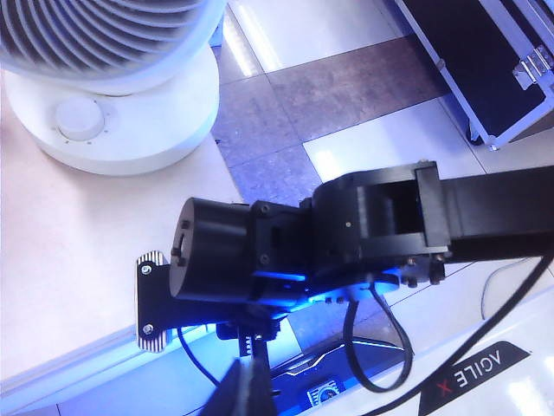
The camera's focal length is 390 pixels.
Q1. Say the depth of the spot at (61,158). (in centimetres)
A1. The distance between the lens and the spot at (61,158) is 37.8cm.

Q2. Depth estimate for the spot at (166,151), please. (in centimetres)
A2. The depth of the spot at (166,151) is 38.6cm.

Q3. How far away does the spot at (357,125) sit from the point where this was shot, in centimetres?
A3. The spot at (357,125) appears at a camera distance of 142.8cm.

